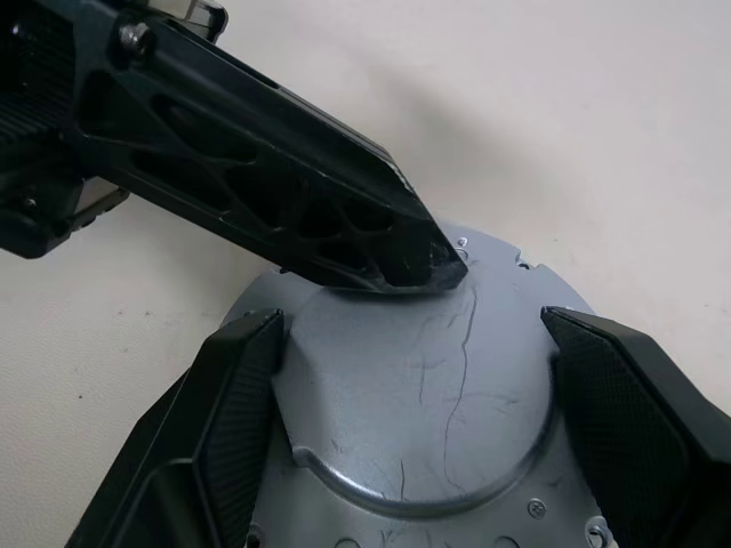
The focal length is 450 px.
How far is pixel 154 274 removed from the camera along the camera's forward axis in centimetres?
12.2

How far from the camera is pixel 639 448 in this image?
0.215 ft

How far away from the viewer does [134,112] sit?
68mm

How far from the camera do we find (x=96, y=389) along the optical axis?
0.108 m

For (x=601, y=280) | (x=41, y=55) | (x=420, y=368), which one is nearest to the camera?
(x=41, y=55)

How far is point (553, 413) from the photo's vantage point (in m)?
0.090

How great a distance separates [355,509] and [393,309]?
0.040 metres

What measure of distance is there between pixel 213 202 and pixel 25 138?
0.093ft

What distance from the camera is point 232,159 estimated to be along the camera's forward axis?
0.071 meters

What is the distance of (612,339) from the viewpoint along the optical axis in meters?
0.076

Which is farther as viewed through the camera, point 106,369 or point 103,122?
point 106,369

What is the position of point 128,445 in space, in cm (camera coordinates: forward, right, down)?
(6.1, -3.1, 2.3)

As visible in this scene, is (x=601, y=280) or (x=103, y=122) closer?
(x=103, y=122)

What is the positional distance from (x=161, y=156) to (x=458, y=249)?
0.069 meters

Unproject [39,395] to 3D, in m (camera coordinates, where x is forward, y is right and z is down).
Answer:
(0.106, -0.077, 0.028)

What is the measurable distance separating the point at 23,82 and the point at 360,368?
74 mm

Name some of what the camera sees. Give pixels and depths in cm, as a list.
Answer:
- lid (434,388): 8.9 cm

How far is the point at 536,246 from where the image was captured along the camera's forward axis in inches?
5.24
